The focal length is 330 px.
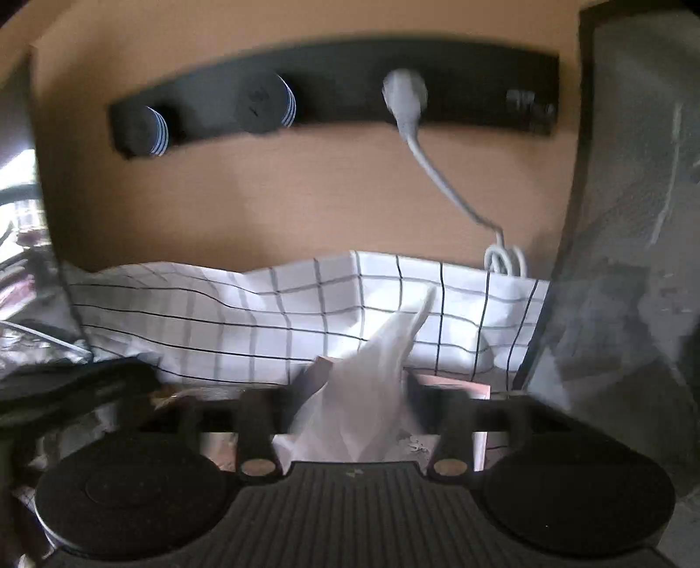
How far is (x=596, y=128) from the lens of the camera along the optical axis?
15.6 cm

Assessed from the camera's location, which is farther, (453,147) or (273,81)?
(453,147)

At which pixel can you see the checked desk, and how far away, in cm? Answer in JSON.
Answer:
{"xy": [219, 315], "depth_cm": 39.7}

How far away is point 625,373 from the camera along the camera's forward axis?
0.142 m

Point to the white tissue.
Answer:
(372, 376)

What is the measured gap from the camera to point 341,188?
314 mm

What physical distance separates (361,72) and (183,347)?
0.378 meters

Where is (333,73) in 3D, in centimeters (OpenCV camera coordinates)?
(-1.9, -19.5, 23.6)

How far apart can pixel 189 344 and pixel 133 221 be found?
0.188 metres

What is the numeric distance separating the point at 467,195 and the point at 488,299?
0.105m

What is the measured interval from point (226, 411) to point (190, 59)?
1.185 feet

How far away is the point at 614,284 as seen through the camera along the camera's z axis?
0.527ft

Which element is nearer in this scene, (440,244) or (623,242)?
(623,242)

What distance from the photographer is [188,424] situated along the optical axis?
0.221 feet

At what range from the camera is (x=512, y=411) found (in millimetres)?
76

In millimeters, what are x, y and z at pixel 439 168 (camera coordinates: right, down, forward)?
(81, -122, 287)

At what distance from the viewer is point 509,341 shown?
0.327 m

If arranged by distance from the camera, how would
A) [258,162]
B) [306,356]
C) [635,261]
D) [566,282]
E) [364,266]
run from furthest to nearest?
[306,356] > [364,266] > [258,162] > [566,282] > [635,261]

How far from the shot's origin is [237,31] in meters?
0.230
